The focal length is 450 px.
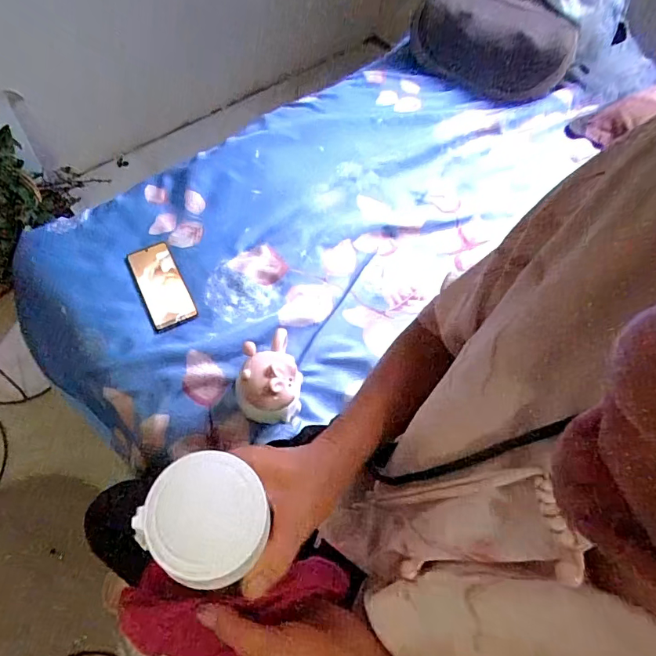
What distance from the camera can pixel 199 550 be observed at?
24.6cm

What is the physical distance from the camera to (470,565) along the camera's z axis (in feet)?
0.912

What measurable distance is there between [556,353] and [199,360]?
514 millimetres

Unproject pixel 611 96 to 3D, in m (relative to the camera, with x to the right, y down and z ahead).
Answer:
(0.601, -0.505, 1.096)

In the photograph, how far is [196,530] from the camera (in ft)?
0.825

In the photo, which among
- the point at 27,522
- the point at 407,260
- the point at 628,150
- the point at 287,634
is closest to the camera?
the point at 628,150

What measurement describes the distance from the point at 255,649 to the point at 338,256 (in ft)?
2.008

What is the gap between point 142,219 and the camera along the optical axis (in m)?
0.775

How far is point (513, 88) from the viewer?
3.668 ft

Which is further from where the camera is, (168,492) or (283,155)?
(283,155)

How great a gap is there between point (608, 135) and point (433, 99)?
36.4cm

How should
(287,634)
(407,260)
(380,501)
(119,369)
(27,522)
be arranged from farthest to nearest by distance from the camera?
(27,522) → (407,260) → (119,369) → (380,501) → (287,634)

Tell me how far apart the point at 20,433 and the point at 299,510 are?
110.6 centimetres

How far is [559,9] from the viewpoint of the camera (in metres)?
1.065

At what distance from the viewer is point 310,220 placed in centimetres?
84.3

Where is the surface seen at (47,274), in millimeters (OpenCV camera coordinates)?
(-469, -89, 692)

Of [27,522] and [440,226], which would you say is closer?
[440,226]

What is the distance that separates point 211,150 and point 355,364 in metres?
0.503

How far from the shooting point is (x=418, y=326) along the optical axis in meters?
0.467

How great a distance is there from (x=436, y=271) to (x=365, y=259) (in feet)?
0.411

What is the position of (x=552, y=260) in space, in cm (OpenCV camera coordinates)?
(12.2, -3.8, 27.8)

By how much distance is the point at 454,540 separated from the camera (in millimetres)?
291
